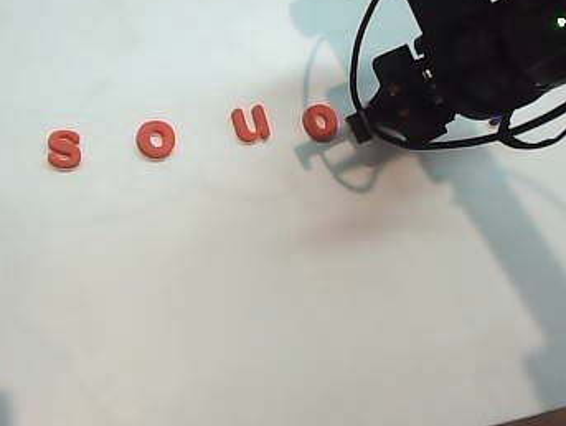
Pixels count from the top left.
Measure how much further back the point at (515, 307) is relative to the point at (492, 52).
Options: 6.5 cm | 13.6 cm

13.6 cm

Give the depth of the point at (4, 113) relative to the camera.
Options: 65.6 cm | 45.2 cm

45.2 cm

How far is the point at (545, 14) from me, looking through this camera?
Options: 56.7 cm | 35.1 cm | 91.6 cm

35.1 cm

For the point at (60, 316) and the point at (452, 187), which is farther from the camera?
Options: the point at (452, 187) | the point at (60, 316)

the point at (452, 187)

Is it more than 40 cm from the camera to the point at (507, 265)?
Options: No | Yes

Yes

What is the Euclidean distance between the point at (452, 187) and the point at (492, 52)?
Options: 16.3 cm | 7.5 cm

16.3 cm

